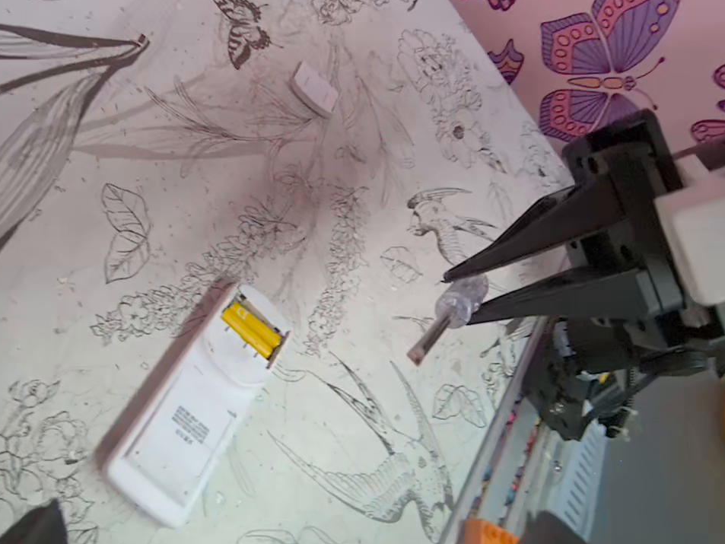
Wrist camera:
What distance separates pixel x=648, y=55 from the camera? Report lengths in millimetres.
Roughly 692mm.

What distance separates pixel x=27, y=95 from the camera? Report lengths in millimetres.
Roughly 307mm.

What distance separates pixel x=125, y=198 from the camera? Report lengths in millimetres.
Roughly 331mm.

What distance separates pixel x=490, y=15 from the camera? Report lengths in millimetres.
Roughly 752mm.

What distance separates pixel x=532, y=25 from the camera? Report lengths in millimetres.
Roughly 734mm.

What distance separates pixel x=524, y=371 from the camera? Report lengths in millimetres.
Roughly 550mm.

